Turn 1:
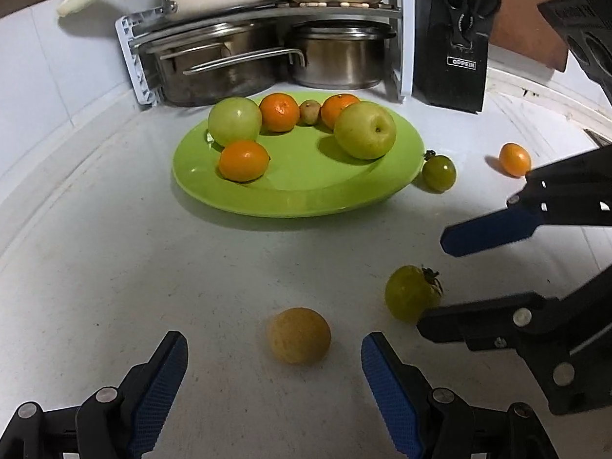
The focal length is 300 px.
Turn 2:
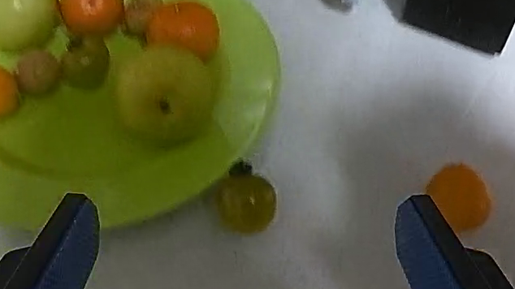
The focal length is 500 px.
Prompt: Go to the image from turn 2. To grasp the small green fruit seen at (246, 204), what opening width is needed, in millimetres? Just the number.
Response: 30

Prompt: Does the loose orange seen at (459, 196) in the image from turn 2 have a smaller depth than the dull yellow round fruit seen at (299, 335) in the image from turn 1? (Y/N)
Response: N

